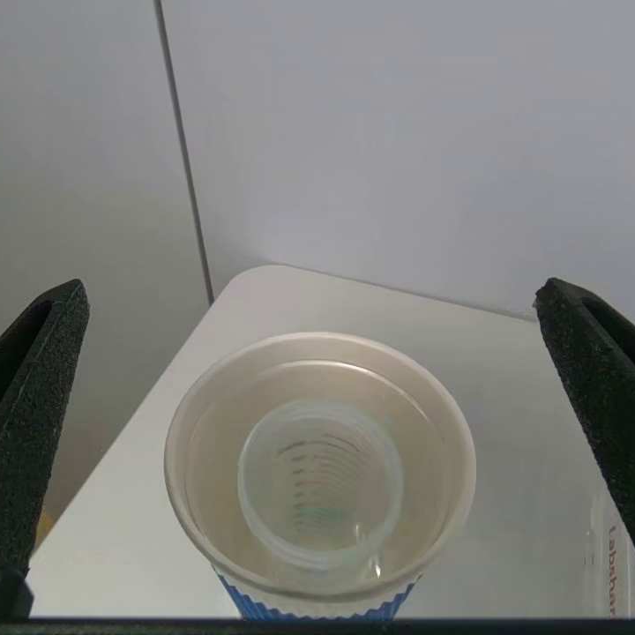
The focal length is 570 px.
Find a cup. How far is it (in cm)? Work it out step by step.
Location: (320, 472)
Edges: (166, 475), (474, 475)
Span in the image = 474 - 166 = 308 px
Actual span ≈ 8.0 cm
Depth = focal length * actual span / span in the image = 570 * 8.0 / 308 = 14.8 cm
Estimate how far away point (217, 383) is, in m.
0.181
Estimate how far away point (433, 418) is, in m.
0.159
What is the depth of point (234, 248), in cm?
36.1
